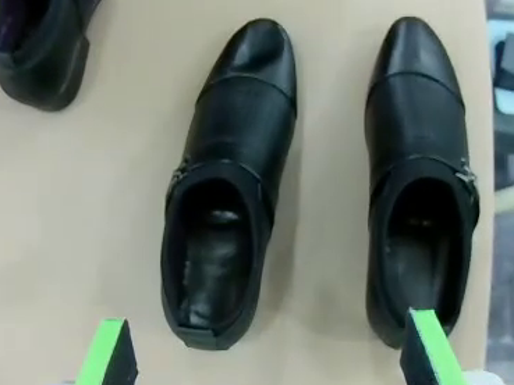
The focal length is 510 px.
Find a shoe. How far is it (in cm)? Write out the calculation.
Pixel: (224, 185)
Opposite edges: (176, 172), (275, 193)
Apparent size = sqrt((275 - 176)^2 + (193 - 172)^2) = 101 px
True size ≈ 7.1 cm
Distance from the camera = focal length * true size / apparent size = 510 * 7.1 / 101 = 35.9 cm
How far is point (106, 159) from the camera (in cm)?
43.9
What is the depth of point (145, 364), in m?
0.40
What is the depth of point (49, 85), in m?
0.41
